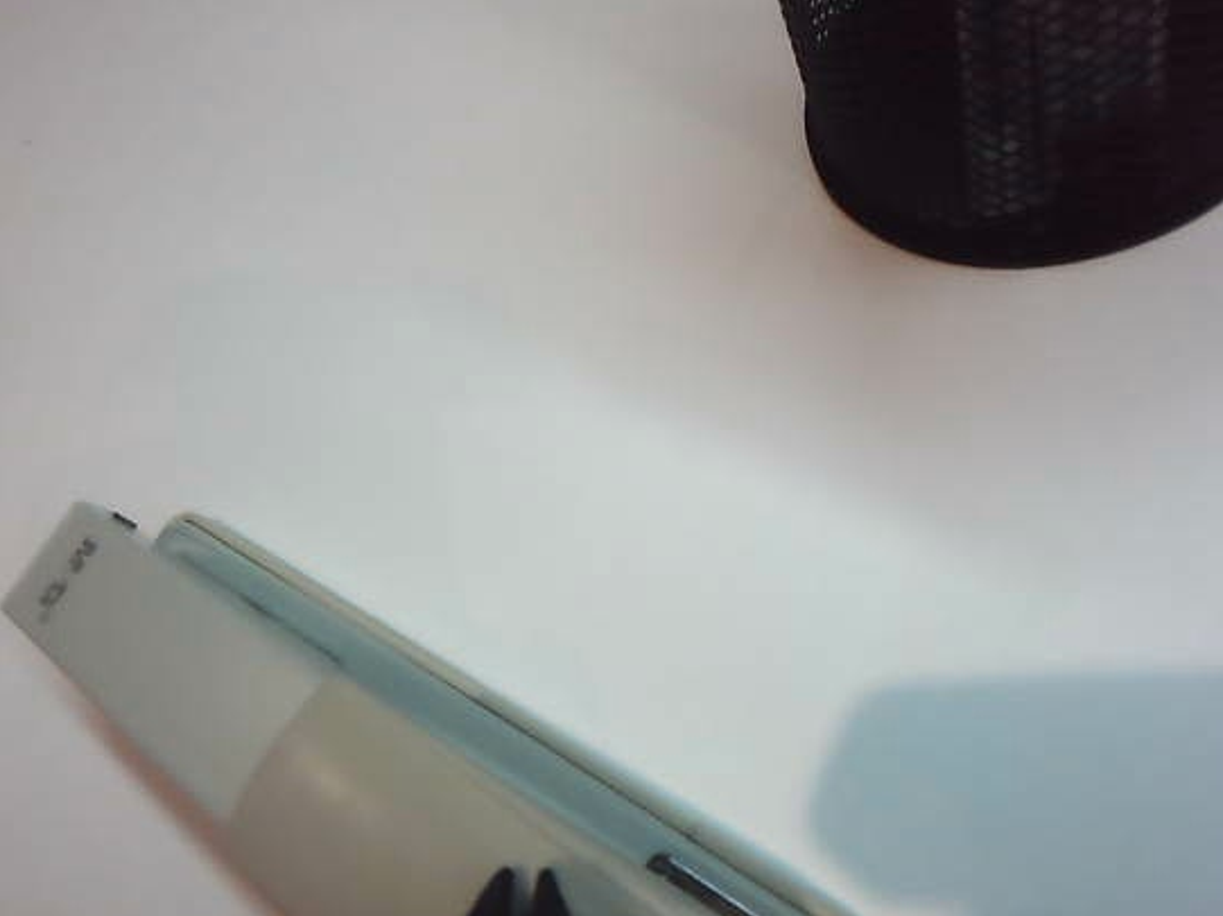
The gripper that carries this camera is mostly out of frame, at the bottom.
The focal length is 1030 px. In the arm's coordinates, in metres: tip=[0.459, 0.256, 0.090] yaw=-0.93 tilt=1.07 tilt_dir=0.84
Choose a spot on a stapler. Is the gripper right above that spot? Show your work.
Stapler: at (432, 799)
Going straight down, the gripper lands at: (578, 914)
Error right in the image: about -0.019 m
Error up in the image: about 0.013 m
Image right, in the arm's axes = (cos(yaw), sin(yaw)) = (cos(-0.93), sin(-0.93)) = (0.598, -0.802)
Image up, in the arm's axes = (-sin(yaw), cos(yaw)) = (0.802, 0.598)
Move = error right * image right + error up * image up = -0.019 * (0.598, -0.802) + 0.013 * (0.802, 0.598) = (-0.001, 0.023) m
Goal = tip + move = (0.459, 0.256) + (-0.001, 0.023) = (0.458, 0.279) m
Distance to move = sqrt((-0.001)^2 + 0.023^2) = 0.023 m
Lined up (within 0.02 m)? 0.023 >= 0.02, so no
